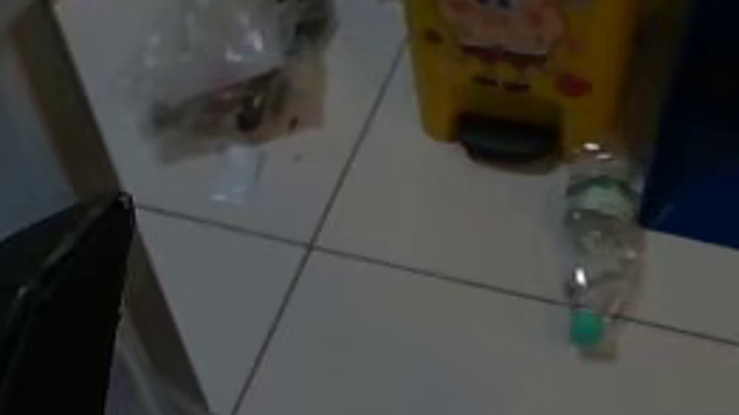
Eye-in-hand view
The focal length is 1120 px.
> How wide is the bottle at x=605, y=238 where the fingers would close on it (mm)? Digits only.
66
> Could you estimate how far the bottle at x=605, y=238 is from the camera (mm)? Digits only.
1007
